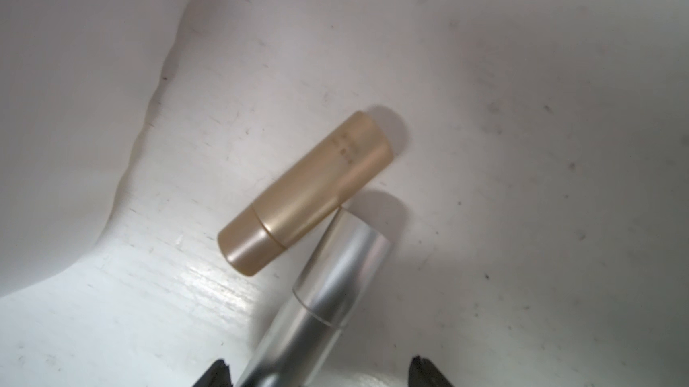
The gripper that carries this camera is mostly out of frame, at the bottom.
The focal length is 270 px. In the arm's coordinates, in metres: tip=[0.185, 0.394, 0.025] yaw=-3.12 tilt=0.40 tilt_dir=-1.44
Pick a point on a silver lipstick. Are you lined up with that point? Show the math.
Silver lipstick: at (309, 314)
Going straight down, the gripper lands at: (321, 373)
Offset right in the picture ≈ -0.005 m
Offset up in the picture ≈ 0.021 m
Picture right, in the arm's axes = (cos(yaw), sin(yaw)) = (cos(-3.12), sin(-3.12)) = (-1.000, -0.022)
Picture up, in the arm's axes = (-sin(yaw), cos(yaw)) = (0.022, -1.000)
Move = offset right × picture right + offset up × picture up = -0.005 × (-1.000, -0.022) + 0.021 × (0.022, -1.000) = (0.005, -0.021) m
New position = tip + move = (0.185, 0.394) + (0.005, -0.021) = (0.190, 0.373) m
Distance to move = √(0.005² + (-0.021)²) = 0.022 m
Lined up (within 0.02 m)? 0.022 ≥ 0.02, so no
